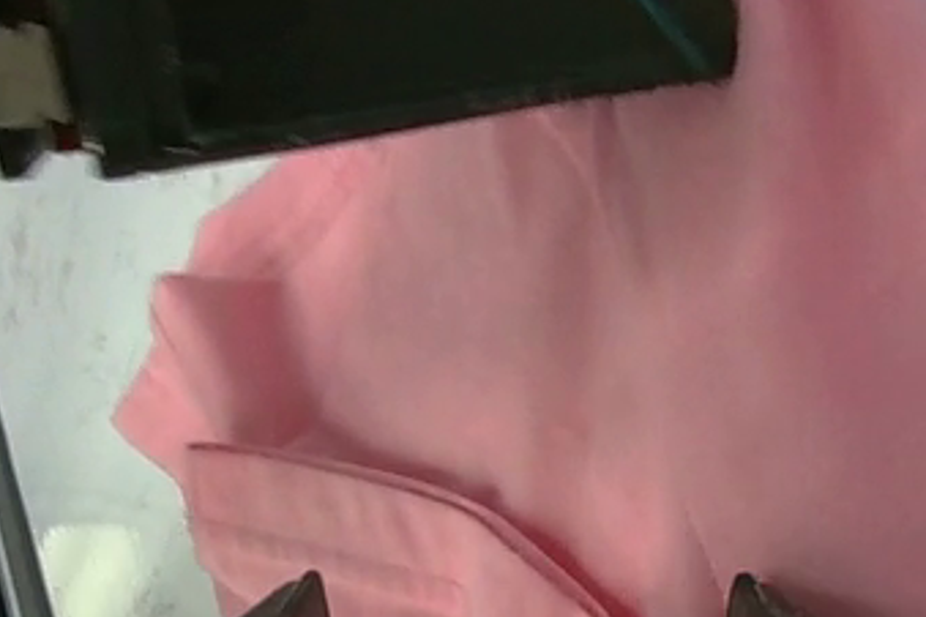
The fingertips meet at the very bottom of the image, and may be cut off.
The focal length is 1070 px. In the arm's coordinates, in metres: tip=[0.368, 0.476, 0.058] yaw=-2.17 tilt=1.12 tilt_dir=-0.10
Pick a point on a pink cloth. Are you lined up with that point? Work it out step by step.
Pink cloth: pixel (826, 326)
Where the gripper would land if lowered straight down: (679, 591)
Gap right in the image ≈ 0.028 m
Gap up in the image ≈ 0.040 m
Image right, in the arm's axes = (cos(yaw), sin(yaw)) = (cos(-2.17), sin(-2.17)) = (-0.564, -0.826)
Image up, in the arm's axes = (-sin(yaw), cos(yaw)) = (0.826, -0.564)
Move = gap right · image right + gap up · image up = 0.028 · (-0.564, -0.826) + 0.040 · (0.826, -0.564) = (0.017, -0.046) m
Target = tip + move = (0.368, 0.476) + (0.017, -0.046) = (0.385, 0.430) m
Distance to move = √(0.017² + (-0.046)²) = 0.049 m
Lined up (within 0.02 m)? 0.049 ≥ 0.02, so no
